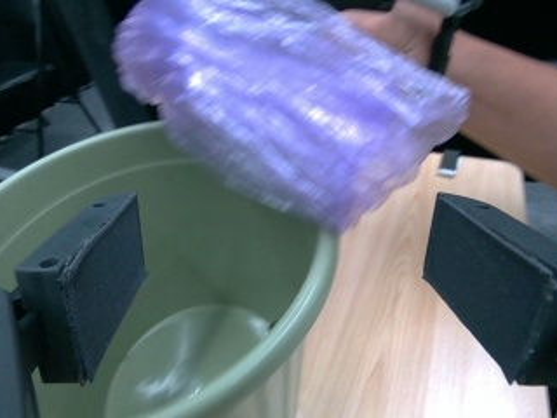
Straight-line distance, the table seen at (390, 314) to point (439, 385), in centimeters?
7.1 centimeters.

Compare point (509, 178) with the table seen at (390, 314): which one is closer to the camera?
The table seen at (390, 314).

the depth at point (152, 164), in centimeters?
24.4 centimeters.

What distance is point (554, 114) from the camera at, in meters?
0.312 meters.

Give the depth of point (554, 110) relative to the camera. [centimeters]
31.1 centimeters.

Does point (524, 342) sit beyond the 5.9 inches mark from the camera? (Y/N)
N.

